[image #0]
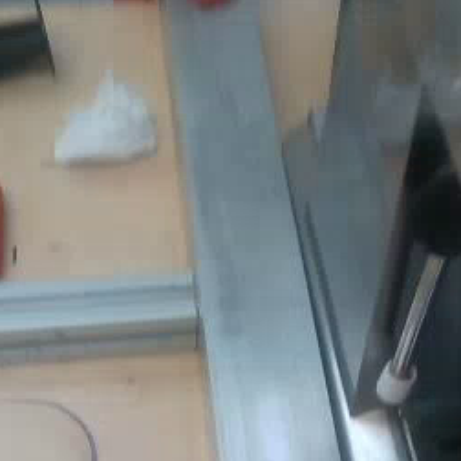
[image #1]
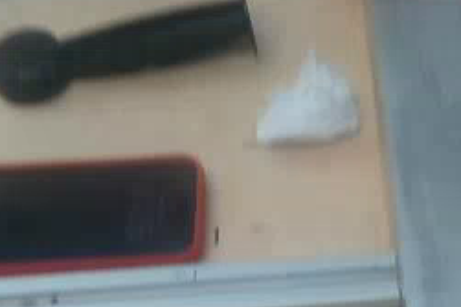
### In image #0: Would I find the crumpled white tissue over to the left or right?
Left.

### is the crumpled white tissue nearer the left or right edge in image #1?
Right.

